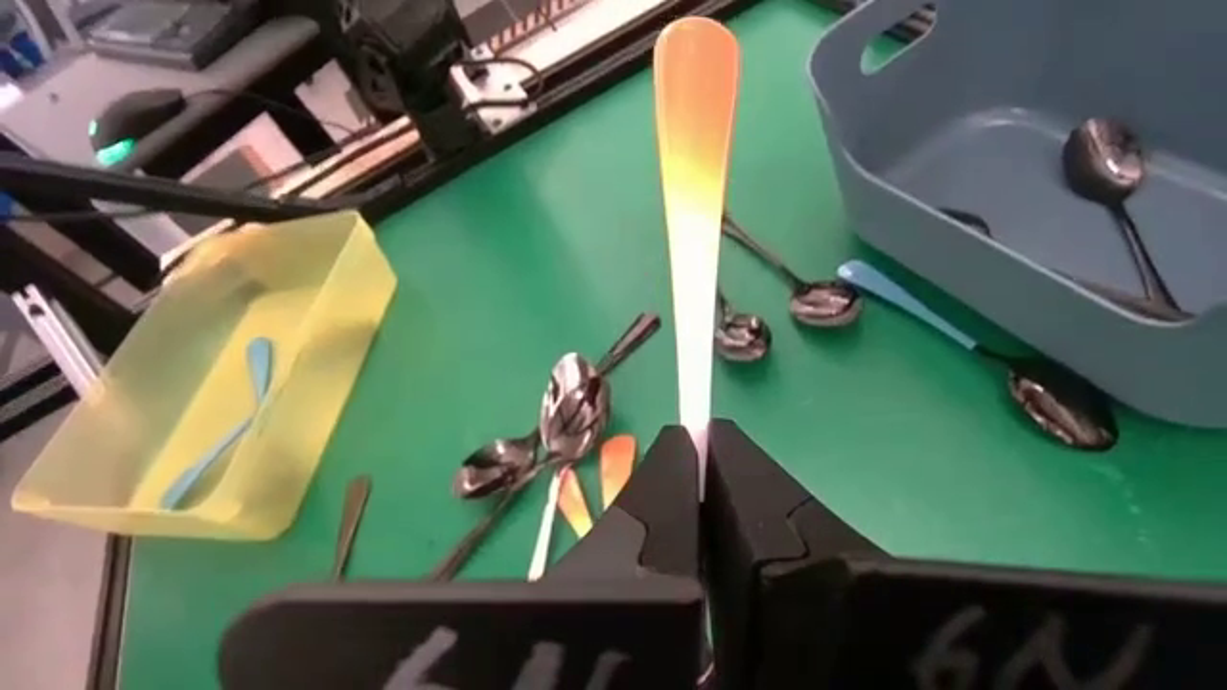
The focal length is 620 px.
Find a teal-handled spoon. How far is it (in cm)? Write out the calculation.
Pixel: (1066, 405)
Opposite edges: (848, 261), (1116, 440)
Span in the image = sqrt((1116 - 848)**2 + (440 - 261)**2) = 322 px
Physical span ~ 17.0 cm
Distance from the camera = focal length * physical span / span in the image = 620 * 17.0 / 322 = 32.7 cm
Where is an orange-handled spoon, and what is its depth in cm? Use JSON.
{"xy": [696, 60], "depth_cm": 12.2}
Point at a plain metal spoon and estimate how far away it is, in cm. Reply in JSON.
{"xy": [825, 303], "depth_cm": 36.6}
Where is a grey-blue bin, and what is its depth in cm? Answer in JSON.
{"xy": [948, 125], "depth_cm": 42.4}
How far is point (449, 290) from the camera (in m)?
0.510
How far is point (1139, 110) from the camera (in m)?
0.369
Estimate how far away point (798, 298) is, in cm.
37.9
